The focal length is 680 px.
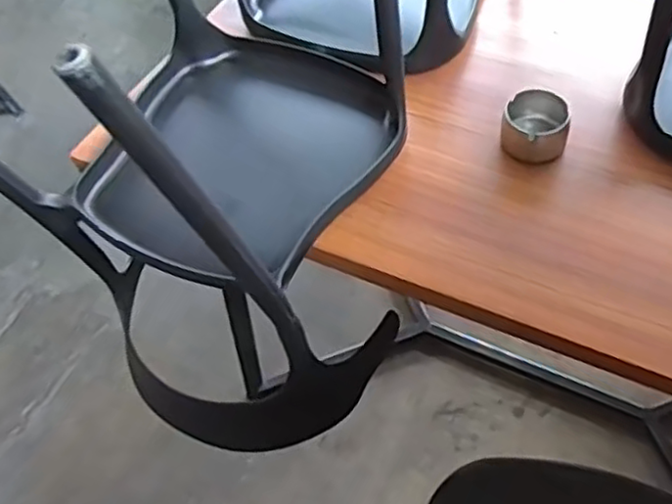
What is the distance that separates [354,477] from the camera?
4.519 feet

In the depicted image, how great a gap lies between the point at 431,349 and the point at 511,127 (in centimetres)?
81.3

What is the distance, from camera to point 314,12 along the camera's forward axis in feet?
3.872

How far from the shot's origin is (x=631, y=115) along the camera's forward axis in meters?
0.814

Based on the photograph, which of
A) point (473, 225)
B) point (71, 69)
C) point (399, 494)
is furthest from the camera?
point (399, 494)

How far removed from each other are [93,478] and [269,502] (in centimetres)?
38.0

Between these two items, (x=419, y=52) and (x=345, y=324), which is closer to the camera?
(x=419, y=52)

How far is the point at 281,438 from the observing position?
96.9cm

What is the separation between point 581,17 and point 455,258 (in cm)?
60.7

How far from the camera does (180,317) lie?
147.6 centimetres

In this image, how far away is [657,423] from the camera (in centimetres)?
130.6

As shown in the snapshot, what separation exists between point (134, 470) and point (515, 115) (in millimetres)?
1097

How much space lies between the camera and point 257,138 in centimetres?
93.4

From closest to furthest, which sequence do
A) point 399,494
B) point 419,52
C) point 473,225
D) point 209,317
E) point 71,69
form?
point 71,69
point 473,225
point 419,52
point 399,494
point 209,317

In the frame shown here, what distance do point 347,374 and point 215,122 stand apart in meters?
0.387

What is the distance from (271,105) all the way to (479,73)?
30.2cm

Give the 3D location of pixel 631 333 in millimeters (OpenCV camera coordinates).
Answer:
(310, 85, 679)

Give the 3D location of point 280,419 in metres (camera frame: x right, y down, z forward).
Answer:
(-0.074, 0.229, 0.945)

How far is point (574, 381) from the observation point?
1.434m

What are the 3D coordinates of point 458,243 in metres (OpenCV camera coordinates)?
(0.145, -0.010, 0.786)

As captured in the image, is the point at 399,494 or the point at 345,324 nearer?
the point at 399,494

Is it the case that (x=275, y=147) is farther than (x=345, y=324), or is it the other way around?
(x=345, y=324)

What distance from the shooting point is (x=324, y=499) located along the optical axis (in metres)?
1.365
